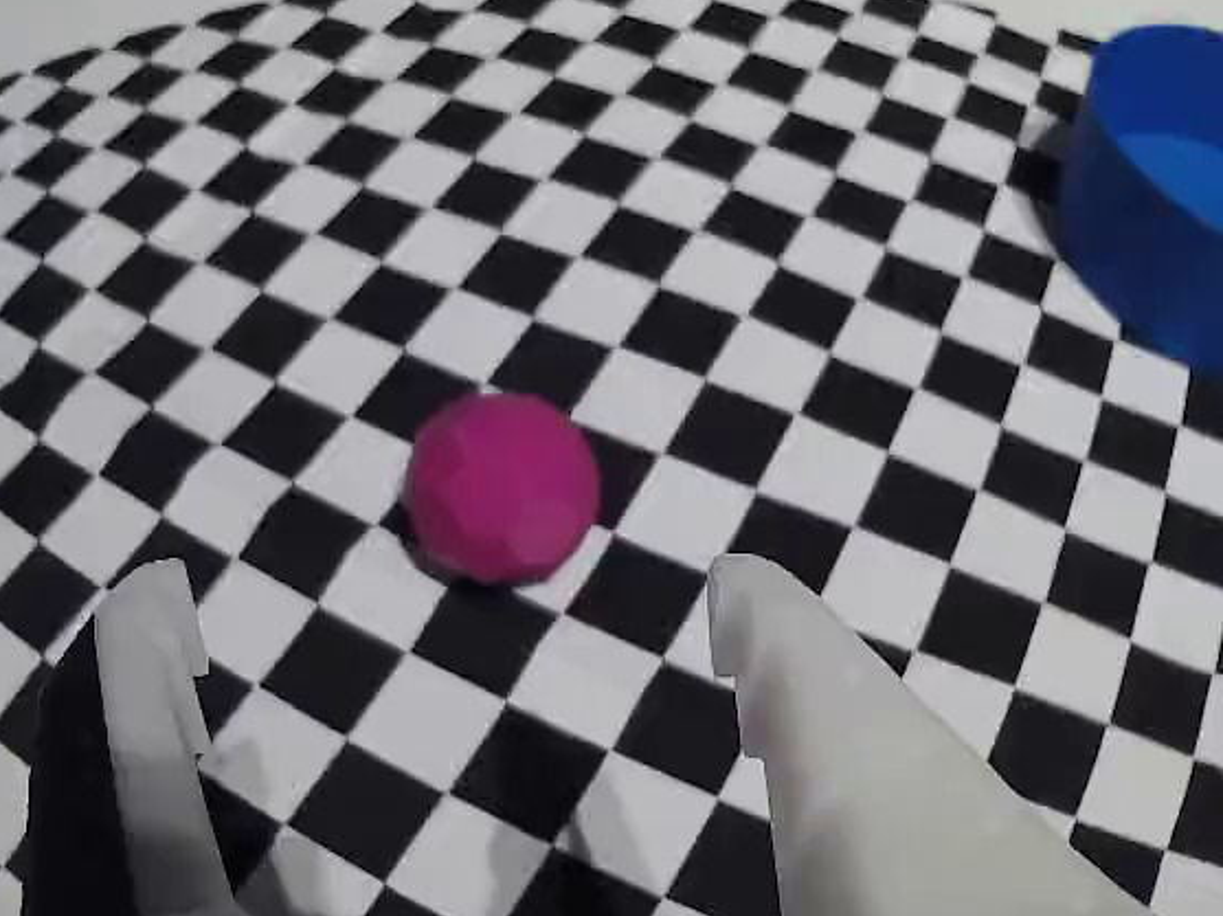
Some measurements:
Input: How wide must the gripper open to fit around the pink ball at <503, 486>?
Output: 0.034 metres
Input: Who's closer to the camera, the checkered mat at <697, 196> or the pink ball at <503, 486>?
Output: The pink ball
